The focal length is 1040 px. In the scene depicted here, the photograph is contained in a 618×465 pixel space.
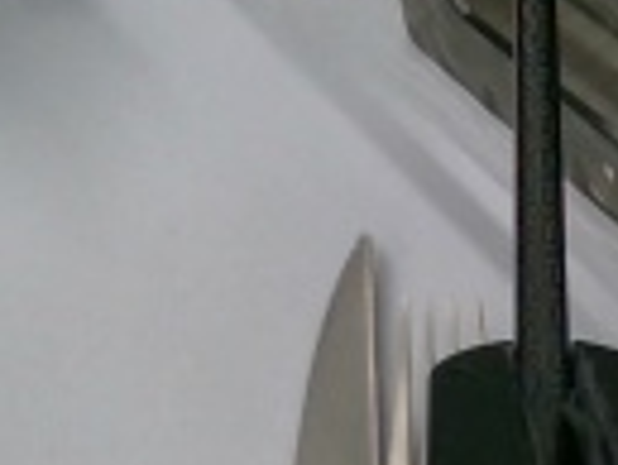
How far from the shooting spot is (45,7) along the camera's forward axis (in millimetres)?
373

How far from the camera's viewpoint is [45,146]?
32.6 cm

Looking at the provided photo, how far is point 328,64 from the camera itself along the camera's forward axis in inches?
12.56

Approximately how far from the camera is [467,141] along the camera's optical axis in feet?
0.933

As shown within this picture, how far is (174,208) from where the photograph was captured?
0.296m

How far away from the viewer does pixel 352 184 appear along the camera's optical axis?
0.934 ft

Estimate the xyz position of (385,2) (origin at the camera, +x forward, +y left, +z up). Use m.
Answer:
(0.331, -0.025, 0.070)

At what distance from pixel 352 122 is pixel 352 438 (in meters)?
0.105

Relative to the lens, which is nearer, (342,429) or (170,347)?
(342,429)

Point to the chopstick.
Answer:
(534, 64)

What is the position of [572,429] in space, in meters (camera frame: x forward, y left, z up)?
(0.088, -0.023, -0.017)

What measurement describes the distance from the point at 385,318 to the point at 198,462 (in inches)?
2.20

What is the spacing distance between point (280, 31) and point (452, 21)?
7.2cm

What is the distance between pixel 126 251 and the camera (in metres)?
0.289

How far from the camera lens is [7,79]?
352 mm

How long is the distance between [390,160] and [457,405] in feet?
0.653
